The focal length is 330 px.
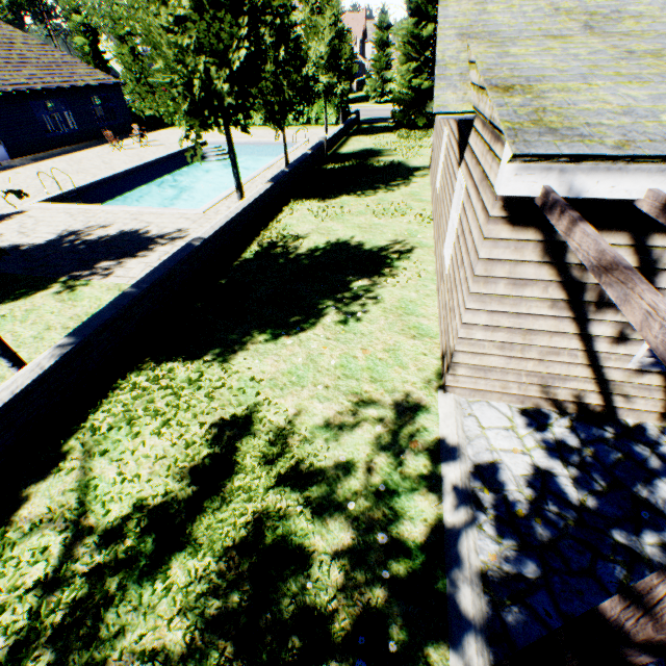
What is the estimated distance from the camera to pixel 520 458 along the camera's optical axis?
14.3 ft

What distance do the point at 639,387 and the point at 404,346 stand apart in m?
3.27

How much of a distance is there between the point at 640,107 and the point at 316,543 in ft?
18.1

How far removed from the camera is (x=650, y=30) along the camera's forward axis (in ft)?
19.1

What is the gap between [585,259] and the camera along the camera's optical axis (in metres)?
2.09

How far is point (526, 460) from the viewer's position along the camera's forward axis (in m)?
4.32

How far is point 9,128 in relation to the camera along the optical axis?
2095cm

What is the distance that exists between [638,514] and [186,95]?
13015 mm

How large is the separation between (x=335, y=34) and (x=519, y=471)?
81.4 ft

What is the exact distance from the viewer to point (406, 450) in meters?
4.49

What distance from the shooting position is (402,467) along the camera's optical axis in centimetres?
430

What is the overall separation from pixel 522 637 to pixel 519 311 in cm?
323

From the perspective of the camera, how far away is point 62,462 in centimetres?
451

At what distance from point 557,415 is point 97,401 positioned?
23.2 feet

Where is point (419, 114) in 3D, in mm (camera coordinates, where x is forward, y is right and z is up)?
(24703, 6446, 16173)

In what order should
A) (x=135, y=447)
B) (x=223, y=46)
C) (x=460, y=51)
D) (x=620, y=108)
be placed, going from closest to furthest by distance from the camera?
(x=620, y=108), (x=135, y=447), (x=460, y=51), (x=223, y=46)

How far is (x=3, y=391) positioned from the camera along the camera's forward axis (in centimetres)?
443

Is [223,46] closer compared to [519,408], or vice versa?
[519,408]

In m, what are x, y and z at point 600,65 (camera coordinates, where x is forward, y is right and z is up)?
(4.44, 3.57, 3.57)

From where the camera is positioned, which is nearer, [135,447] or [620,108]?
[620,108]

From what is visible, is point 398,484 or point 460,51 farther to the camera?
point 460,51

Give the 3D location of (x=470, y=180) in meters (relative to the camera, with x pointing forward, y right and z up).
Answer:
(4.74, 1.96, 2.17)

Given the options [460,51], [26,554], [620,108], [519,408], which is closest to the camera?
[620,108]
